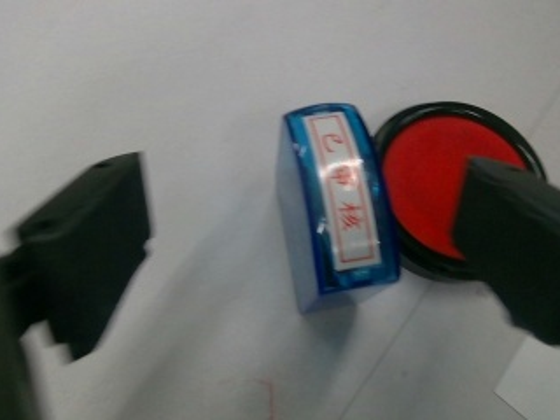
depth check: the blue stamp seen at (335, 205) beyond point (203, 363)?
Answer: nope
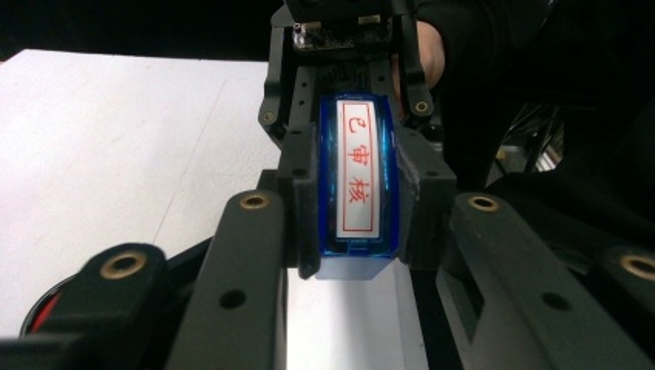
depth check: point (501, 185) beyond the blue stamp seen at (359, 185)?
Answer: yep
